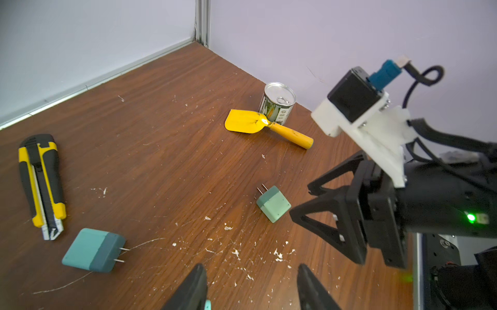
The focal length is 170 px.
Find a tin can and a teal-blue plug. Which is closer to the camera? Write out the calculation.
Tin can: at (278, 103), depth ≈ 36.8 cm
Teal-blue plug: at (94, 249), depth ≈ 20.6 cm
Compare the depths: 20.6 < 36.8
Closer to the camera: teal-blue plug
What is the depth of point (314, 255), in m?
0.289
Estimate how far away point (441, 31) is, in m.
0.335
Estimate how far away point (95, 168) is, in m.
0.281
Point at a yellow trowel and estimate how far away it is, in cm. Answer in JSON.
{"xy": [264, 122], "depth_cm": 38.0}
